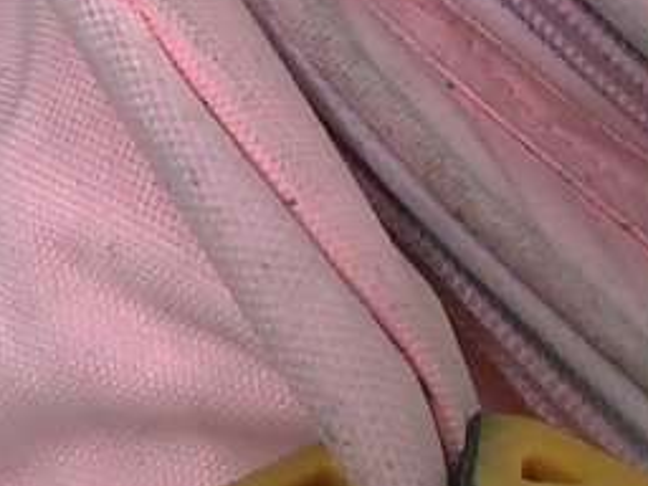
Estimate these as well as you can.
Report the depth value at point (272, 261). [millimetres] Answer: About 78 mm.
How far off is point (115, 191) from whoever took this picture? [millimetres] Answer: About 92 mm.
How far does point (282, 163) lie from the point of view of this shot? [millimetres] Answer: About 80 mm.
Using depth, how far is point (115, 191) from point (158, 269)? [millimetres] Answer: About 8 mm.
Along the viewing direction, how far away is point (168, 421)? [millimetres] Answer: About 93 mm.
